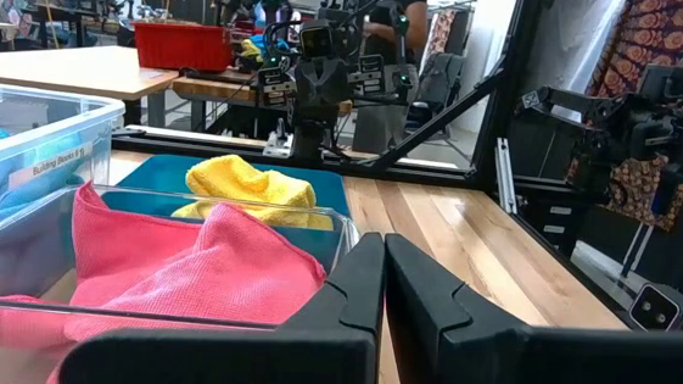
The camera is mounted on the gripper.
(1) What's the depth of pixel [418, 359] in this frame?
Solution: approx. 2.9 in
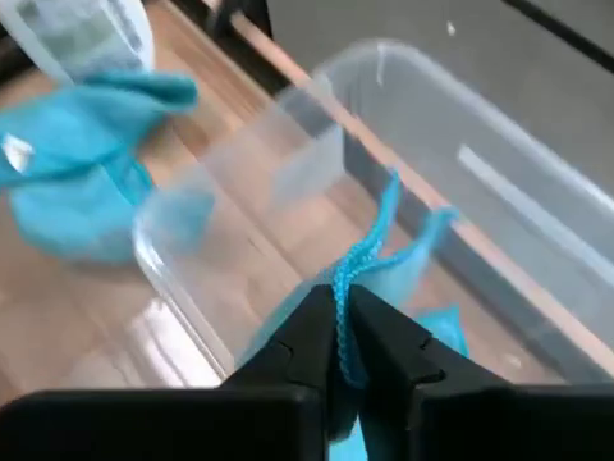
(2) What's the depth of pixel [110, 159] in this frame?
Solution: approx. 14.5 in
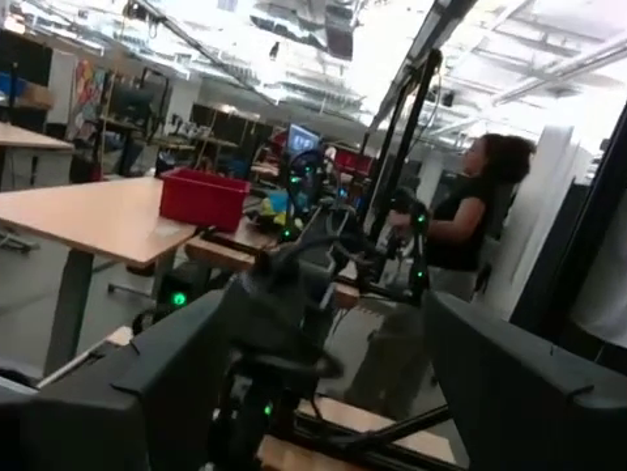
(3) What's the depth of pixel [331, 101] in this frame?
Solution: approx. 222.7 in
